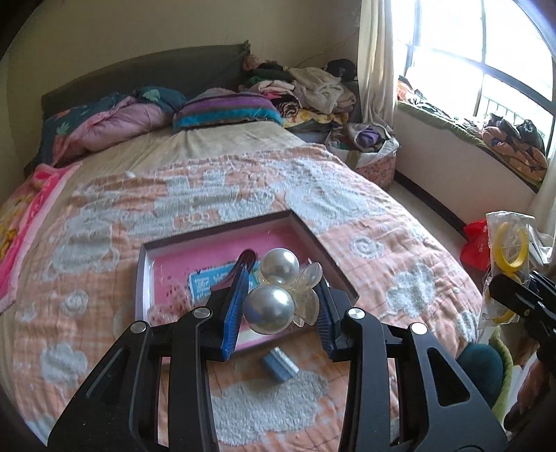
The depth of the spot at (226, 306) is 8.4 cm.
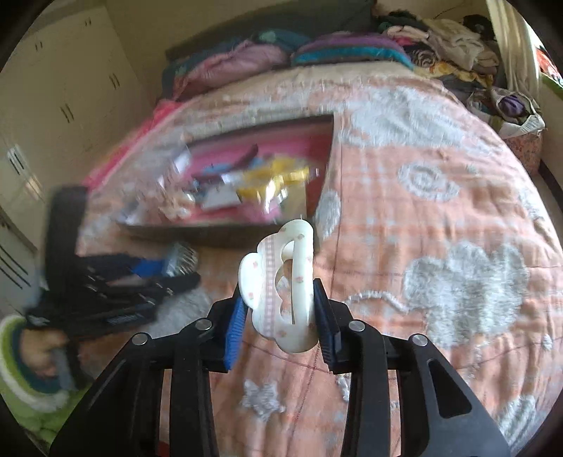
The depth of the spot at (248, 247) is 19.9 cm.
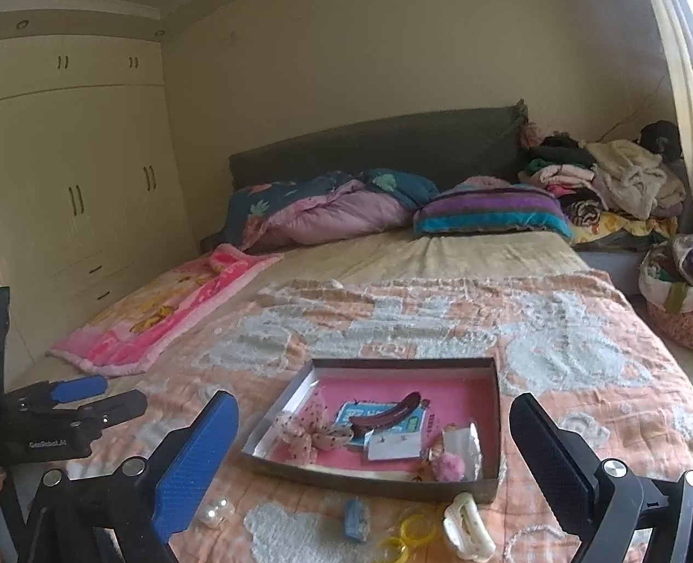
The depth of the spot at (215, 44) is 227.2 cm.
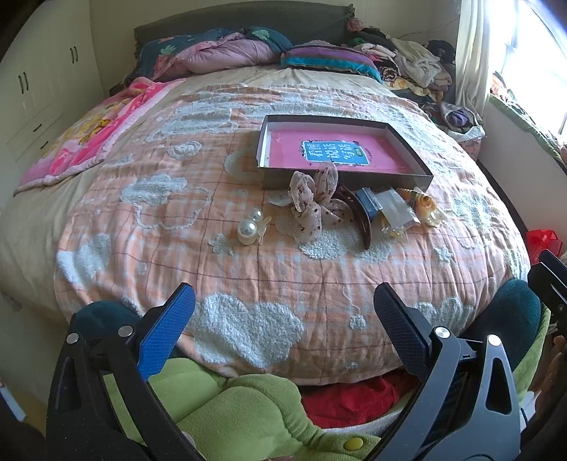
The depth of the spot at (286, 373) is 22.5 cm.
